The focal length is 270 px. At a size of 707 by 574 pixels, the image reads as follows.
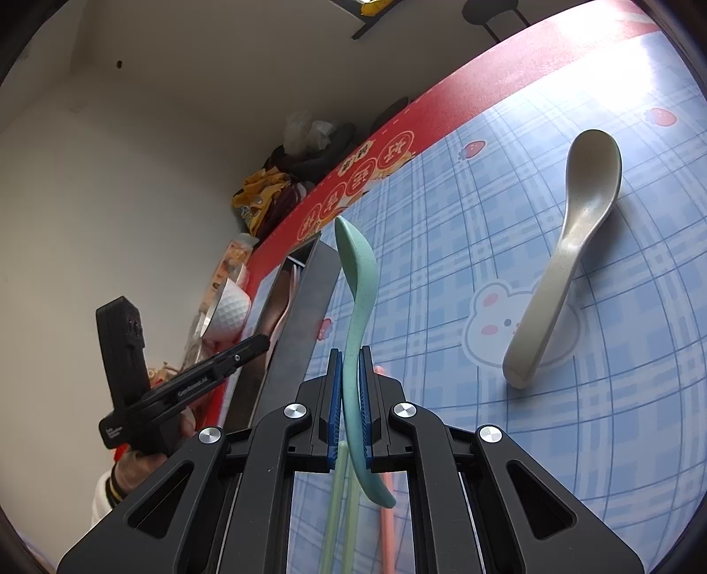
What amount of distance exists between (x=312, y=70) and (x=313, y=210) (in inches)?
34.03

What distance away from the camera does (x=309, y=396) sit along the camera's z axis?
0.295 ft

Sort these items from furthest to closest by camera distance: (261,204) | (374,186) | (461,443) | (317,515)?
(261,204) > (374,186) > (317,515) > (461,443)

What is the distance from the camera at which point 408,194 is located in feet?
0.846

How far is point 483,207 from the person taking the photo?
0.551 feet

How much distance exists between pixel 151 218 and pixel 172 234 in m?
0.111

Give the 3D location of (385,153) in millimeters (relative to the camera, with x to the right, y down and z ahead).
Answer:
(54, -203, 357)

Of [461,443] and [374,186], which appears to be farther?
[374,186]

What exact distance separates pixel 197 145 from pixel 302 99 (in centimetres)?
53.1

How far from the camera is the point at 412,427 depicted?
0.071 m

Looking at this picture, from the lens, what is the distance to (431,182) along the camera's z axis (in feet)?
0.763

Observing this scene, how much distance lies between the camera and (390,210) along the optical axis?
10.67 inches

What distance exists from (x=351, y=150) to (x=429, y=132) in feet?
2.875

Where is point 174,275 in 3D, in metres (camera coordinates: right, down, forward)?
(-0.618, -0.065, 0.827)

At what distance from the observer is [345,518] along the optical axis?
13.4cm

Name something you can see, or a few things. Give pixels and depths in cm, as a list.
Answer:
- beige spoon (570,247): 9.0 cm
- green spoon (358,282): 12.3 cm

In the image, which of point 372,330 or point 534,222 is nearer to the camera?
point 534,222

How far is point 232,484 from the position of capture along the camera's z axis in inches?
2.39
